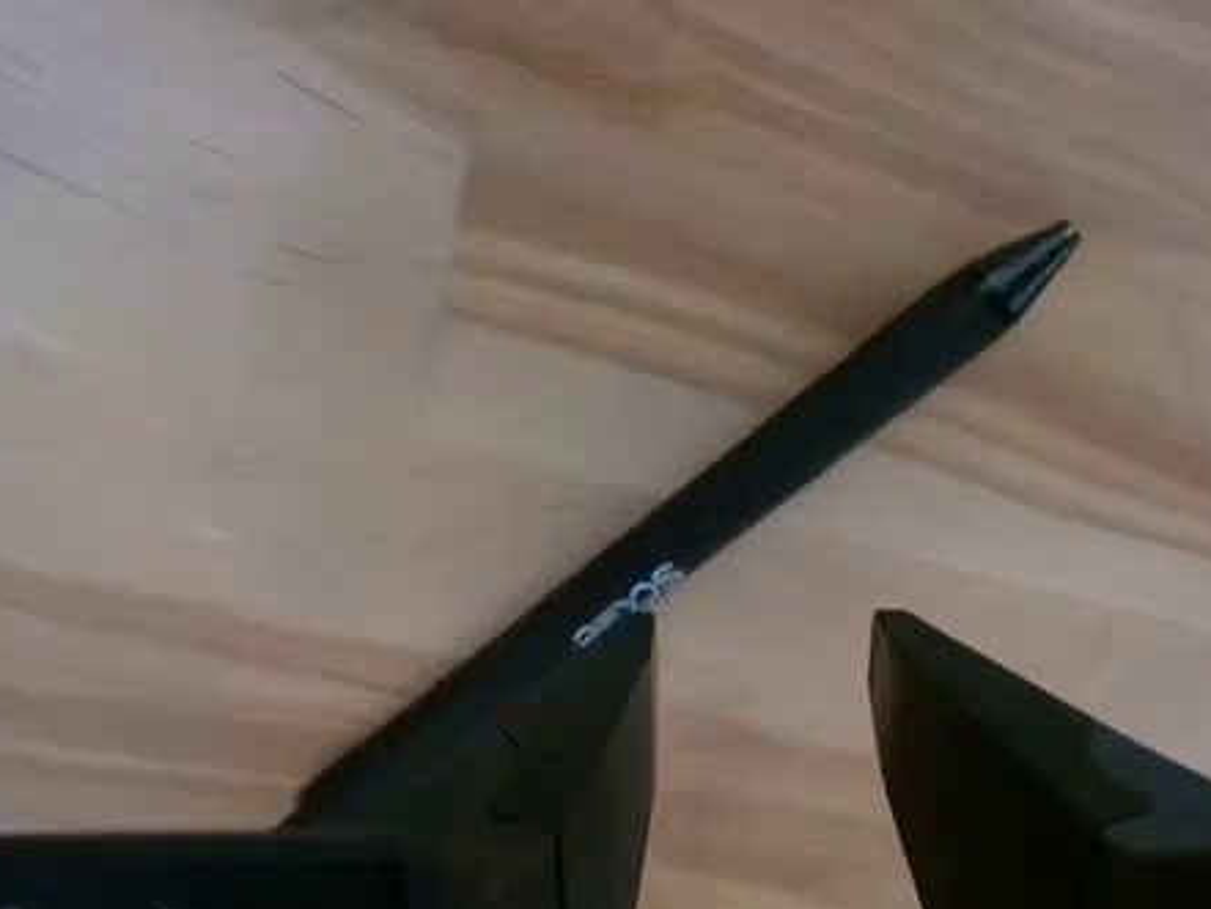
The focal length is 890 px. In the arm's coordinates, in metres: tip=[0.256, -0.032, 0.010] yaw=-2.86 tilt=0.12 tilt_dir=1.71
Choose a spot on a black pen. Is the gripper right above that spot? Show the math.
Black pen: at (937, 333)
Going straight down, the gripper lands at: (762, 544)
Gap right in the picture ≈ 0.022 m
Gap up in the picture ≈ 0.032 m
Picture right, in the arm's axes = (cos(yaw), sin(yaw)) = (cos(-2.86), sin(-2.86)) = (-0.961, -0.278)
Picture up, in the arm's axes = (-sin(yaw), cos(yaw)) = (0.278, -0.961)
Move = gap right × picture right + gap up × picture up = 0.022 × (-0.961, -0.278) + 0.032 × (0.278, -0.961) = (-0.012, -0.037) m
New position = tip + move = (0.256, -0.032) + (-0.012, -0.037) = (0.244, -0.069) m
Distance to move = √((-0.012)² + (-0.037)²) = 0.039 m
Lined up (within 0.02 m)? 0.039 ≥ 0.02, so no
